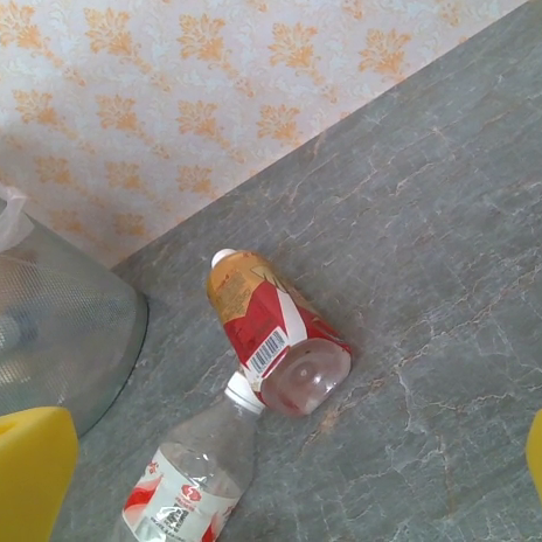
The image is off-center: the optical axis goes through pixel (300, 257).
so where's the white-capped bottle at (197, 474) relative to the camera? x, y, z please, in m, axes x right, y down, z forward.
(-0.066, 0.141, 0.295)
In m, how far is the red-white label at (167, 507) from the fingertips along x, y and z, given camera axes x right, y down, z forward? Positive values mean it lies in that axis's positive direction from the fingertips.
(-0.086, 0.125, 0.198)
